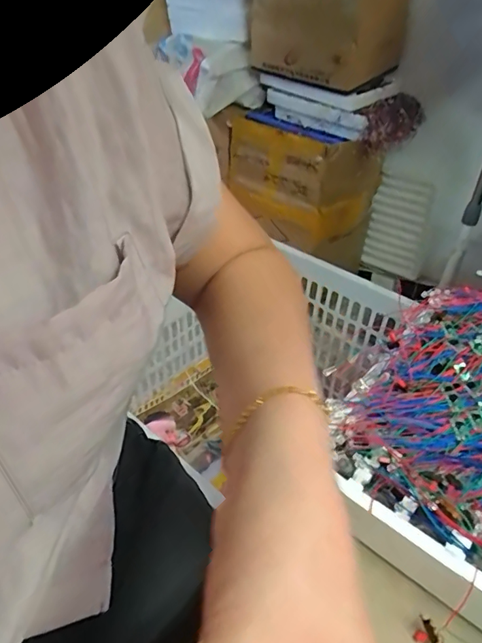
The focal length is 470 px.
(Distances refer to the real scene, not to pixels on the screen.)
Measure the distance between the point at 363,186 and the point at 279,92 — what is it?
1.329ft

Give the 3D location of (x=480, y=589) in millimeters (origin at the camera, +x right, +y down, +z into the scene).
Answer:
(129, 143, 256)

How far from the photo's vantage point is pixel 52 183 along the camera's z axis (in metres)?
0.184

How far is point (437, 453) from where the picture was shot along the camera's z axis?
1.025 ft

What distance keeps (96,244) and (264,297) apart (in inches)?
4.60

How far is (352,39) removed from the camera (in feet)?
4.061

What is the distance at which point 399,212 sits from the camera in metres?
1.576

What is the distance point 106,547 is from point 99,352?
18.6 centimetres

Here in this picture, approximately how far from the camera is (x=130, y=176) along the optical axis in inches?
8.15

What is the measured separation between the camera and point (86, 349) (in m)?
0.190

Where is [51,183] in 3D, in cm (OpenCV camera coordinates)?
(-7.6, -5.6, 18.5)

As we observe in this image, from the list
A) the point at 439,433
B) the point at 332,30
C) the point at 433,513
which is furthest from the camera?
the point at 332,30

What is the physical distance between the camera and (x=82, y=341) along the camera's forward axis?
0.616 ft

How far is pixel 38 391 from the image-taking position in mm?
185

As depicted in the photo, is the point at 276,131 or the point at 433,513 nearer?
the point at 433,513

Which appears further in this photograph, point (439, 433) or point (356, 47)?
point (356, 47)

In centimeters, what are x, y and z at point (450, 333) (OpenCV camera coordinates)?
(17.0, 1.0, 38.2)

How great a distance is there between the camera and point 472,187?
1.275 m

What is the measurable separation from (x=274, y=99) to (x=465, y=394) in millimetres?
1369

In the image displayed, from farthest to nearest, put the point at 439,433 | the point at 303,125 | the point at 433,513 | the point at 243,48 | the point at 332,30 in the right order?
the point at 243,48
the point at 303,125
the point at 332,30
the point at 439,433
the point at 433,513

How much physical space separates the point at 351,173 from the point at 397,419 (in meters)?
1.201

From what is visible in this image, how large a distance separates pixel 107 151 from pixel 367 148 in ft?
4.115

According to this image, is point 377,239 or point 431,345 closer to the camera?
point 431,345
